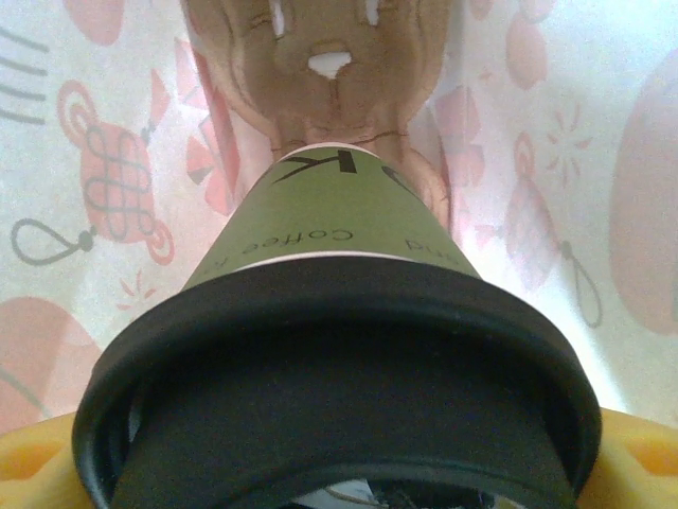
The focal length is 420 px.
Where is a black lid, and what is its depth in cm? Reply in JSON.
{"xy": [281, 381], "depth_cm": 5.2}
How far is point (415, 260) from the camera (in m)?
0.064
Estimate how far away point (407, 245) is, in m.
0.069
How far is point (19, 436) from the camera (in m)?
0.070
